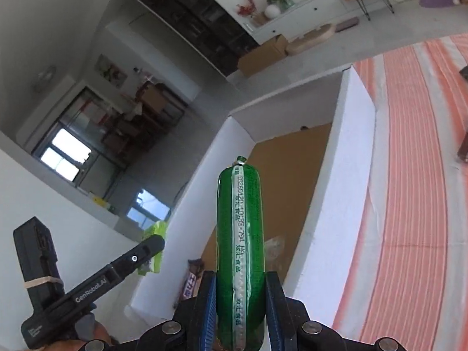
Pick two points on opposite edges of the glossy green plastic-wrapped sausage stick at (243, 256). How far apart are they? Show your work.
Physical size ≈ 2.1 cm
Opposite edges: (217, 257), (263, 256)
Size in the image = √((263 - 217)² + (257 - 256)²) = 46 px
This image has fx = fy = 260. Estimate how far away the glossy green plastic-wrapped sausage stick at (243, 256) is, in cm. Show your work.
Depth = focal length · physical size / size in the image = 260 · 2.1 / 46 = 11.9 cm
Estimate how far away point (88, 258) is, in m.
1.72
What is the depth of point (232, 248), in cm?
11.3
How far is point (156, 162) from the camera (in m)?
3.47
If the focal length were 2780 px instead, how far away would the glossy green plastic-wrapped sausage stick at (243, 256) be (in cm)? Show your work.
Depth = focal length · physical size / size in the image = 2780 · 2.1 / 46 = 126.9 cm
